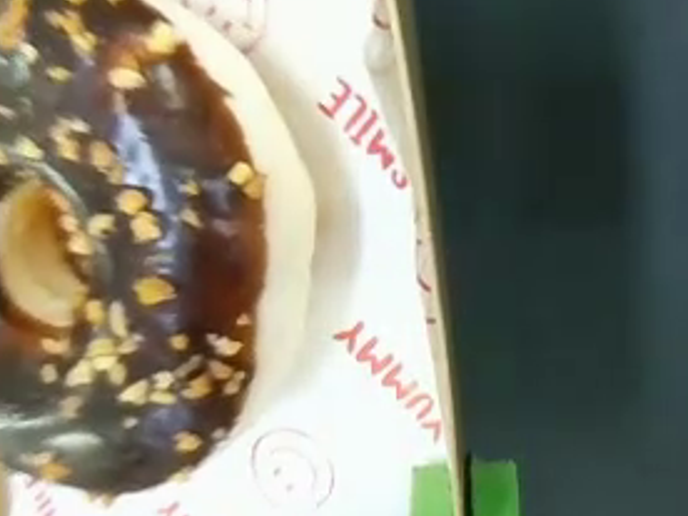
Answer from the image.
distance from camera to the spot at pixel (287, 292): 13 centimeters
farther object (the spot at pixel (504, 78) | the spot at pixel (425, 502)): The spot at pixel (504, 78)
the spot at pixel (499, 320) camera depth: 24 centimeters
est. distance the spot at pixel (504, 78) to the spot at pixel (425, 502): 13 centimeters
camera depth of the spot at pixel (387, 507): 16 centimeters
